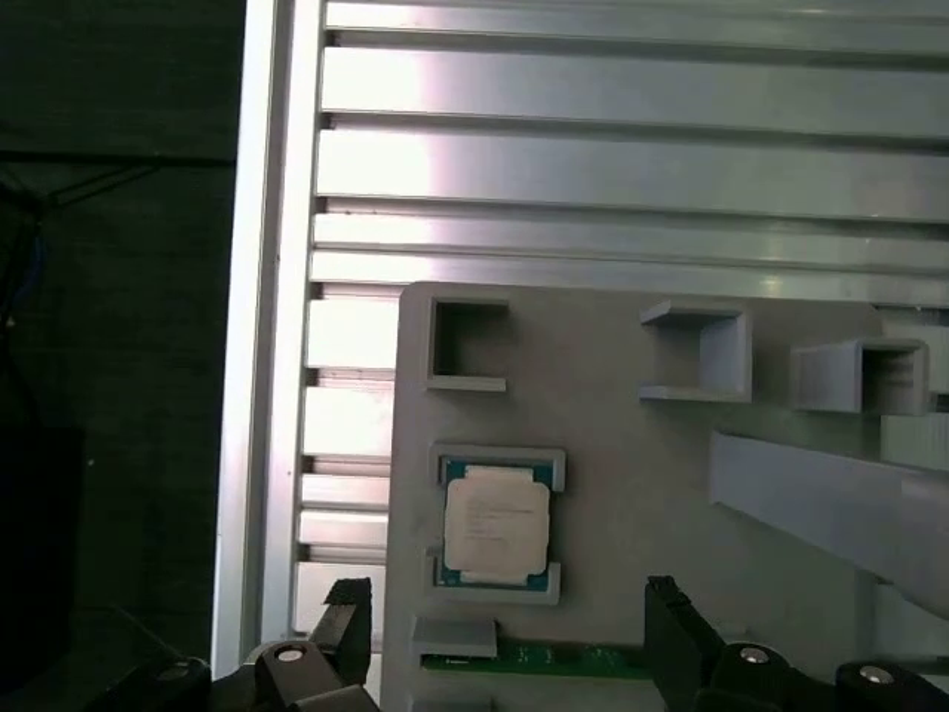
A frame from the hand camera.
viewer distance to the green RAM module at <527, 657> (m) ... 0.244
